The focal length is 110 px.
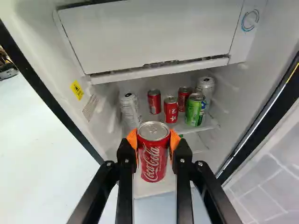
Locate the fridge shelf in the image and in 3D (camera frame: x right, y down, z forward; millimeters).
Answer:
(186, 128), at (128, 43, 436)

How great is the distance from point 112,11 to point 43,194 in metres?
0.996

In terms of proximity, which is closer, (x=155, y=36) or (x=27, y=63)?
(x=27, y=63)

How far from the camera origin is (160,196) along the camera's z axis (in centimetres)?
61.2

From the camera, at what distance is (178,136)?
17.3 centimetres

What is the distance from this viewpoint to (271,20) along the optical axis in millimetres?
198

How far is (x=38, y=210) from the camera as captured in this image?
1.914ft

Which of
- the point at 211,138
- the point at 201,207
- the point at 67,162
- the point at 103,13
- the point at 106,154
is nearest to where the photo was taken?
the point at 103,13

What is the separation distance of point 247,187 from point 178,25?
1.438 feet

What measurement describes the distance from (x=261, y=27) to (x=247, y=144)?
29.4cm

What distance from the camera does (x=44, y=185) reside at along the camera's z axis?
0.687 m

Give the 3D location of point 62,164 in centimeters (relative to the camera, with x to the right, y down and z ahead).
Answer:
(-65.4, 34.1, 79.1)

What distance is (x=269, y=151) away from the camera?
0.228 meters

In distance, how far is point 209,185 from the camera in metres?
0.101

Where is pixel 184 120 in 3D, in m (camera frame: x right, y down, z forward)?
(0.126, 0.017, 0.461)

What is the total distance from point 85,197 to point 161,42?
25.9cm

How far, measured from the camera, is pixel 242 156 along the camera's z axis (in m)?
0.353

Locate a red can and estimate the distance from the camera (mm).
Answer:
(153,156), 177 mm

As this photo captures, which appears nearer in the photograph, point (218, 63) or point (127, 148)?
point (127, 148)
